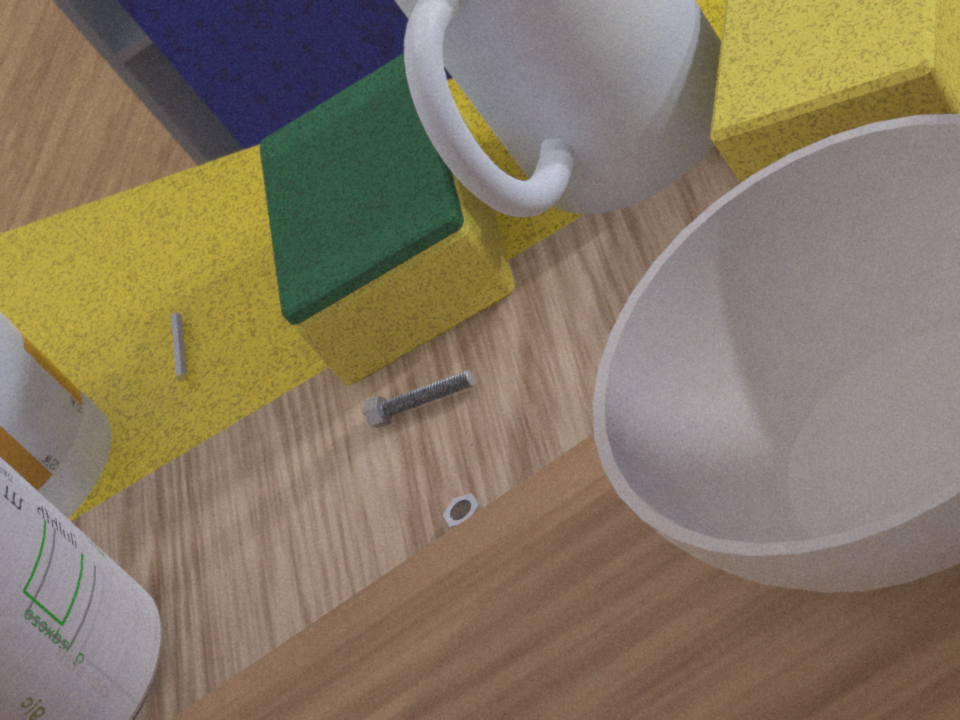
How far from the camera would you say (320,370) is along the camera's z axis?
66.4 cm

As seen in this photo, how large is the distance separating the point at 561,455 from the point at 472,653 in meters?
0.059

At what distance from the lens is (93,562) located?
600 millimetres

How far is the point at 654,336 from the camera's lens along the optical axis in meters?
0.510

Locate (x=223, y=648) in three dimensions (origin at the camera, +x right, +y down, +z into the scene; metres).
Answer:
(-0.071, 0.079, 0.605)

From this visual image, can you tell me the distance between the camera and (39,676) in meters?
0.578

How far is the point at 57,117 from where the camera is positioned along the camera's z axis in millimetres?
2816

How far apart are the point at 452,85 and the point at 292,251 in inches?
4.34

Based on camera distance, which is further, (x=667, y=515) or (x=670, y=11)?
(x=670, y=11)

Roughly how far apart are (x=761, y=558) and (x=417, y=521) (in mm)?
174

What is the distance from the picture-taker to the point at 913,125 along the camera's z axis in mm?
495

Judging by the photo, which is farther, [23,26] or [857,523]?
[23,26]

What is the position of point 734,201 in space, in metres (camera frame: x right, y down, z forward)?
(0.059, -0.037, 0.513)

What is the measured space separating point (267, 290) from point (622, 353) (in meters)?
0.230

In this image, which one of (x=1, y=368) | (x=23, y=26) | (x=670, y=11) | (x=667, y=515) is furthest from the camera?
(x=23, y=26)

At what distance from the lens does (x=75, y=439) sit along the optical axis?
68.4 cm

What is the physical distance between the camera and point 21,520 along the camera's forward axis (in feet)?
1.889
